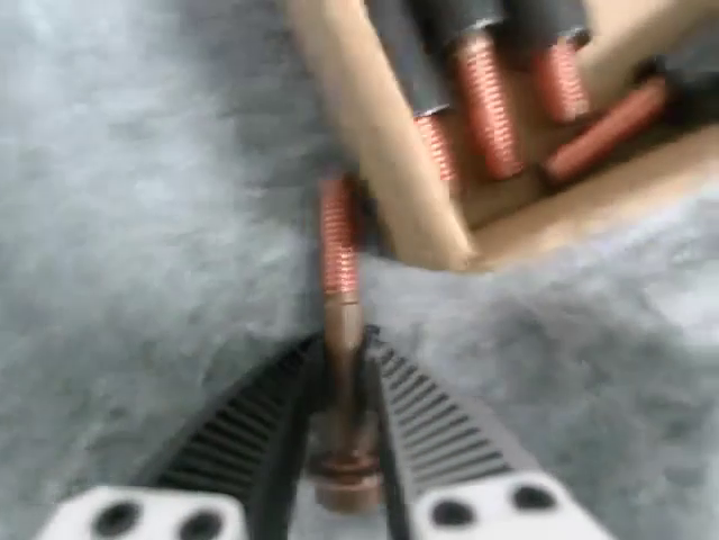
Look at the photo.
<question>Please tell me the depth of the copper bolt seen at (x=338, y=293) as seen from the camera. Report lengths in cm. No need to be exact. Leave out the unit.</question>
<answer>12</answer>
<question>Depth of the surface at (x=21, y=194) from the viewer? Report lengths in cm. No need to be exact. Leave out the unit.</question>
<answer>12</answer>
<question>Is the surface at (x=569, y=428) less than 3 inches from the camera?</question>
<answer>no</answer>
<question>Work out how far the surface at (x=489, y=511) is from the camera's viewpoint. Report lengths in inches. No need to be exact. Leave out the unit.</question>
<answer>3</answer>
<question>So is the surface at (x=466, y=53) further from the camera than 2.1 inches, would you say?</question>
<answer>yes</answer>
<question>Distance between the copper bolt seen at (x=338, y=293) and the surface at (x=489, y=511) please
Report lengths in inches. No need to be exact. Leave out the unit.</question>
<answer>2</answer>
